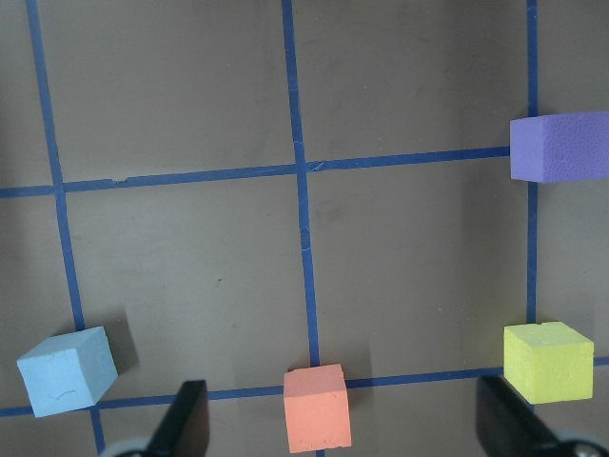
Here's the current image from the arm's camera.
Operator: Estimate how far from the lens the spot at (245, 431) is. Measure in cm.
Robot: 49.6 centimeters
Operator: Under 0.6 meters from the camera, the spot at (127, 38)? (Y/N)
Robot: Y
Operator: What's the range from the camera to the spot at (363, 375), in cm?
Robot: 48.7 centimeters
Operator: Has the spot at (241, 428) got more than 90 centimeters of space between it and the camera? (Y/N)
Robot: N
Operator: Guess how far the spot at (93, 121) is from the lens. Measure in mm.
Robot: 437 millimeters
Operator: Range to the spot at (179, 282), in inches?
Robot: 18.3 inches
